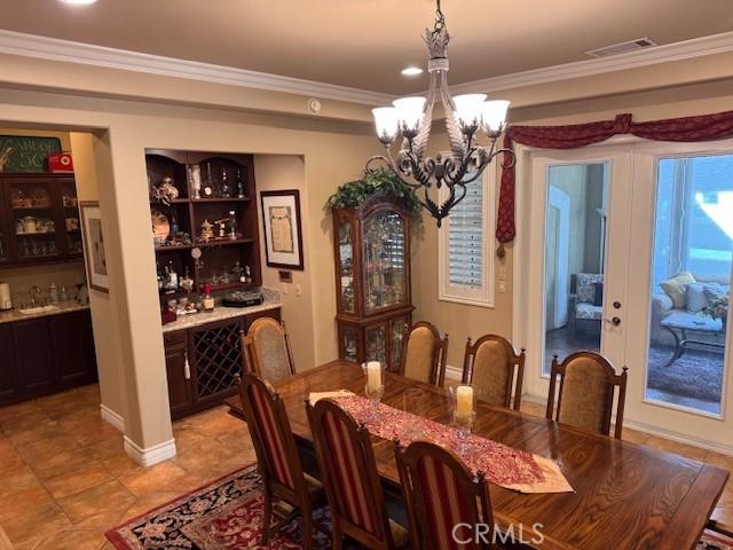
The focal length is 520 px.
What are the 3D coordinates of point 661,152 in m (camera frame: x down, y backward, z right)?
(-0.89, -3.81, 2.15)

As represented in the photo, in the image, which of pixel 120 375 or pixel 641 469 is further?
pixel 120 375

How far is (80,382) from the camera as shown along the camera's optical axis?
550cm

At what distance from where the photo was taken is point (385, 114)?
8.49ft

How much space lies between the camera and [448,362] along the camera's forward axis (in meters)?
5.47

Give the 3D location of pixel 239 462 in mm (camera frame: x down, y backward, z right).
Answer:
(1388, -3883, -938)

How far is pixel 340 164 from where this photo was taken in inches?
196

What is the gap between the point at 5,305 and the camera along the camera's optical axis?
521cm

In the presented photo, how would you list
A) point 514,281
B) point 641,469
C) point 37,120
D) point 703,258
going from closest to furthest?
point 641,469
point 37,120
point 703,258
point 514,281

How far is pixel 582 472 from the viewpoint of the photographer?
7.22 ft

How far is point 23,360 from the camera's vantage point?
16.7 feet

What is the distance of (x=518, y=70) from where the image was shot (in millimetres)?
3986

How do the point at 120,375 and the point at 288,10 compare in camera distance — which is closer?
the point at 288,10

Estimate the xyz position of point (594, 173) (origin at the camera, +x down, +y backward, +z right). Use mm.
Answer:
(-814, -4207, 1834)

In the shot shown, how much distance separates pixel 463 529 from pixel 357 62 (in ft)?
9.77

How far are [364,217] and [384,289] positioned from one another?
2.54 ft

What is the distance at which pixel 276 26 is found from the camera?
2799 millimetres

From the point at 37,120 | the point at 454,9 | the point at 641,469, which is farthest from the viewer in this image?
the point at 37,120

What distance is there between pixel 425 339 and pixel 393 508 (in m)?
1.23

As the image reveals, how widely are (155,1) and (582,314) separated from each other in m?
3.85

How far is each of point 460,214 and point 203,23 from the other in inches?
121

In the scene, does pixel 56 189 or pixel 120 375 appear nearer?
pixel 120 375

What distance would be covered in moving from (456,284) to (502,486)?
322cm
